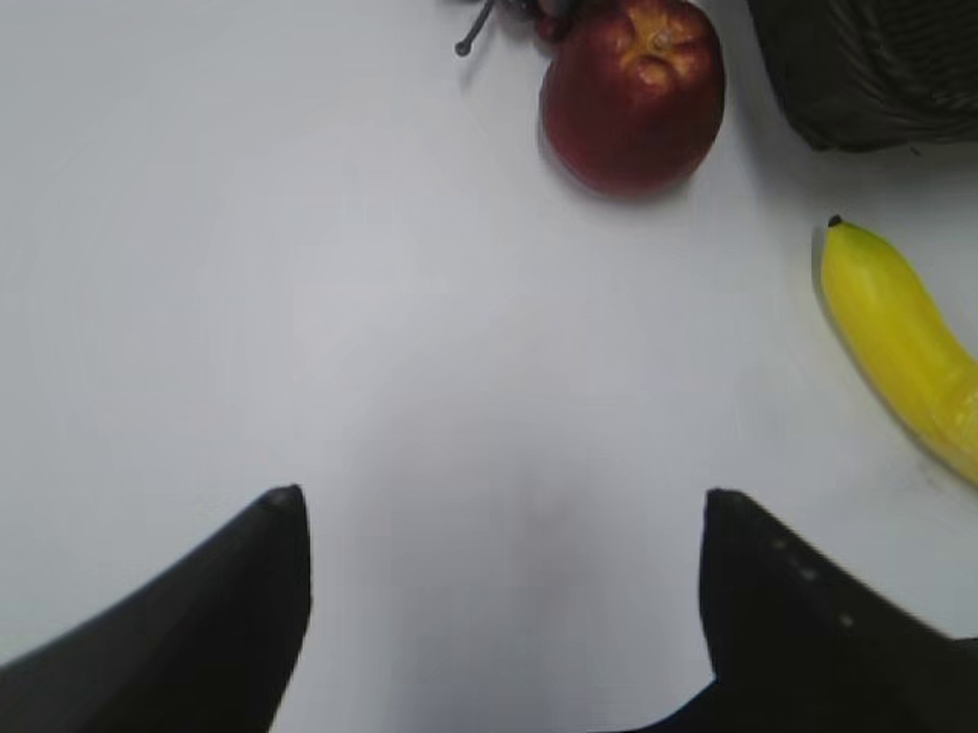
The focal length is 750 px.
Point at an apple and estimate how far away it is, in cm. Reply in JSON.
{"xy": [636, 80], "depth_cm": 26.8}
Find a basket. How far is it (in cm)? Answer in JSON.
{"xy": [871, 75], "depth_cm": 26.8}
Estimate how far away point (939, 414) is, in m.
0.305
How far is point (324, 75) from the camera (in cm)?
32.9
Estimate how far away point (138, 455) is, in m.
0.306
